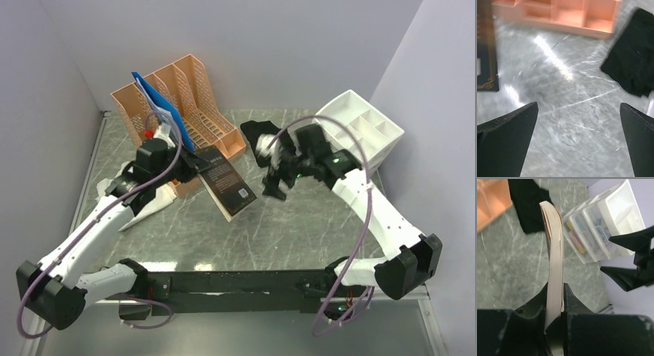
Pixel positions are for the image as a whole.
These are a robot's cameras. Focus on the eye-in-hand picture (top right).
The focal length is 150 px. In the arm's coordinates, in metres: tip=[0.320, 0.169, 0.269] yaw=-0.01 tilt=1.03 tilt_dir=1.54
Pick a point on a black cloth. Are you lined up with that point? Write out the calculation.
Black cloth: pixel (639, 66)
Spot straight below the gripper: (578, 108)
Offset right in the image ≈ 0.164 m
Offset up in the image ≈ 0.113 m
Image right, in the arm's axes = (cos(yaw), sin(yaw)) = (cos(-0.01), sin(-0.01)) = (1.000, -0.010)
Image up, in the arm's axes = (-sin(yaw), cos(yaw)) = (0.010, 1.000)
Move = offset right × image right + offset up × image up = 0.164 × (1.000, -0.010) + 0.113 × (0.010, 1.000) = (0.165, 0.111) m
Goal = tip + move = (0.320, 0.169) + (0.165, 0.111) = (0.485, 0.280) m
Length of the move = √(0.165² + 0.111²) = 0.199 m
Lined up (within 0.02 m)? 0.199 ≥ 0.02, so no
